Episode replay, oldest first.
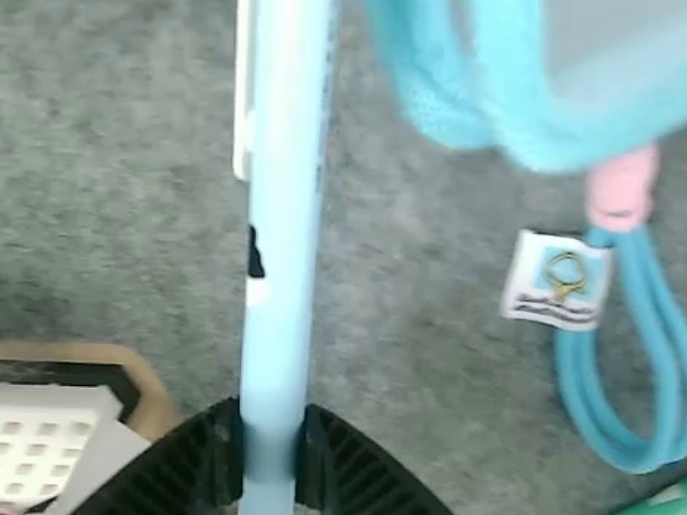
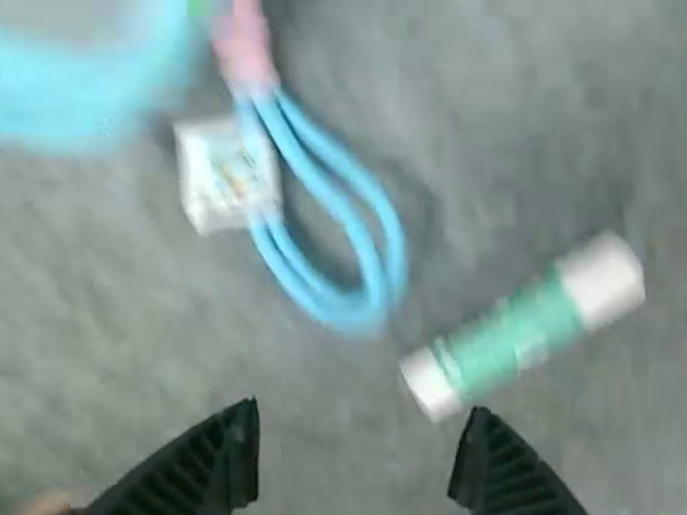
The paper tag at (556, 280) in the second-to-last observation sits 8 inches from the camera.
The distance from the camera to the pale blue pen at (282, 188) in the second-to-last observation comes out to 4 inches.
